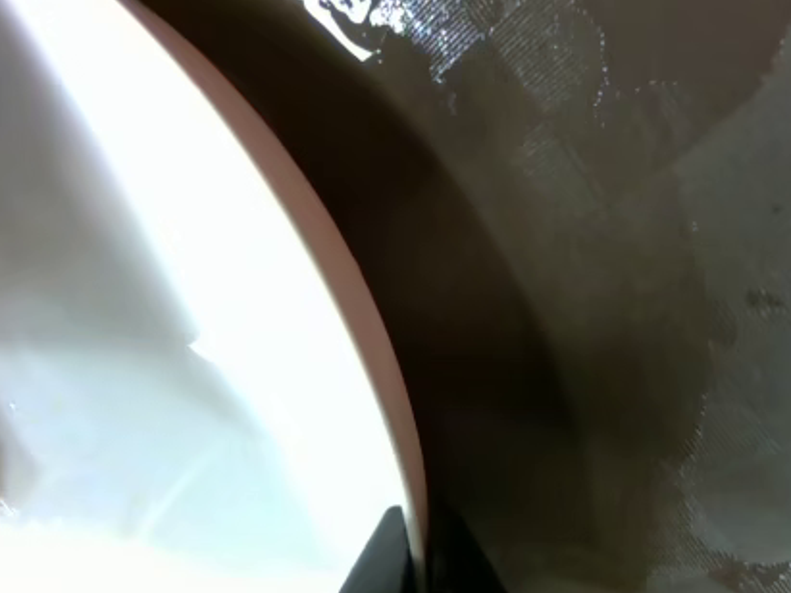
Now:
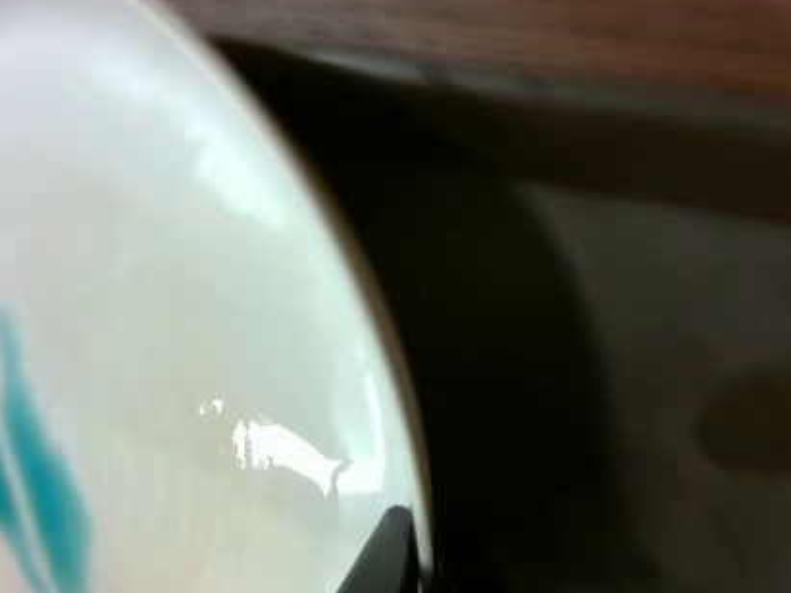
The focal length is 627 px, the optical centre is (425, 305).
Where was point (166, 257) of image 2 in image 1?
out of view
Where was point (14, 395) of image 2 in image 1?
out of view
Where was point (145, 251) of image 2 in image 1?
out of view
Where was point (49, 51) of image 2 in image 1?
out of view
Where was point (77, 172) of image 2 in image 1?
out of view
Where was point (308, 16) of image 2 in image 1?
out of view
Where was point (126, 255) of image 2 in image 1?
out of view
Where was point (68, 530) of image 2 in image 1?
out of view
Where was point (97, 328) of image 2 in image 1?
out of view
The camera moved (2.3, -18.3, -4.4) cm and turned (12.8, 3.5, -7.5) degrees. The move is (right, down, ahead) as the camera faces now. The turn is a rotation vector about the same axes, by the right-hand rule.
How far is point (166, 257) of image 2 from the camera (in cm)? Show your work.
In image 1: out of view, so can't triangulate
Depth ~ 12.1 cm
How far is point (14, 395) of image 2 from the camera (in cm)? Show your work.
In image 1: out of view, so can't triangulate
Depth ~ 14.2 cm
